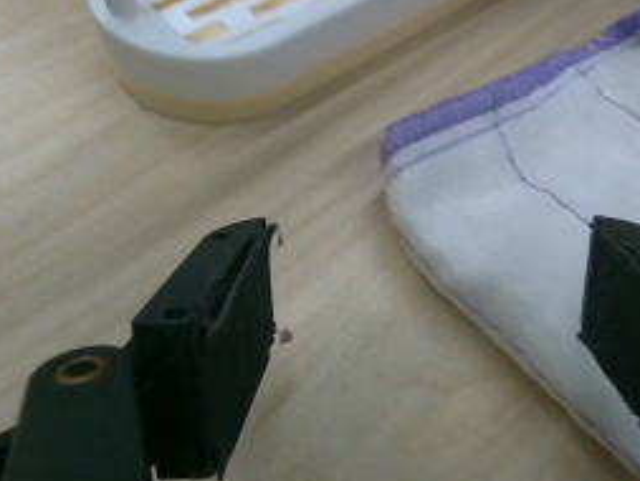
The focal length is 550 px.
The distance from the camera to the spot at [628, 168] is 14 cm.
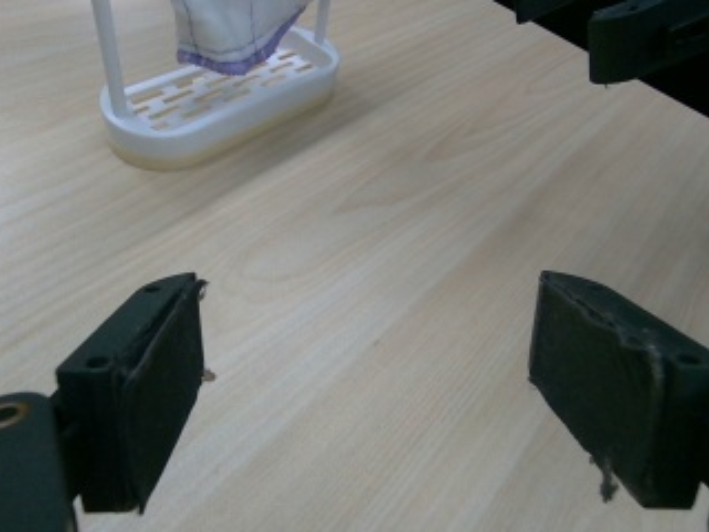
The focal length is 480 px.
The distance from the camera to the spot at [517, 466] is 21 cm.
